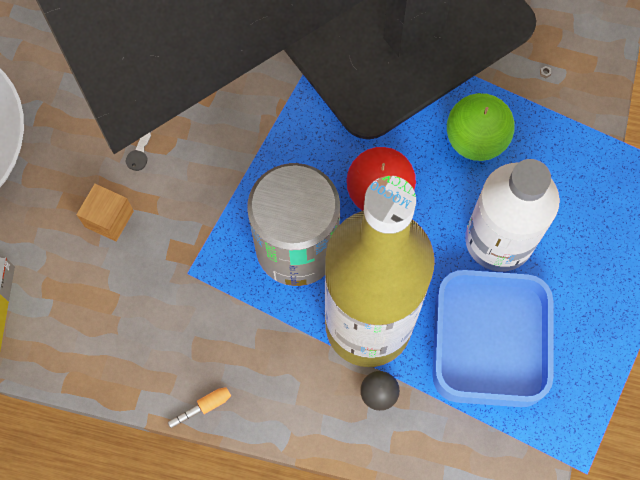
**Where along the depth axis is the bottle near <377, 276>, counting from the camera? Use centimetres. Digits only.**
65.1

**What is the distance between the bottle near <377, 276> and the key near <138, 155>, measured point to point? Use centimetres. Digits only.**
35.2

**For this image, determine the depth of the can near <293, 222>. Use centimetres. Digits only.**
78.1

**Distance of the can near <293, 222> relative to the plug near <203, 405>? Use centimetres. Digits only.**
17.9

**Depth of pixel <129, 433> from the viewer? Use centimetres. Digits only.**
144.3

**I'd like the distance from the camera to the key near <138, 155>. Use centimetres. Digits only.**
91.7

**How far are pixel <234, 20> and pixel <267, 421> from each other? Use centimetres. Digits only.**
33.3

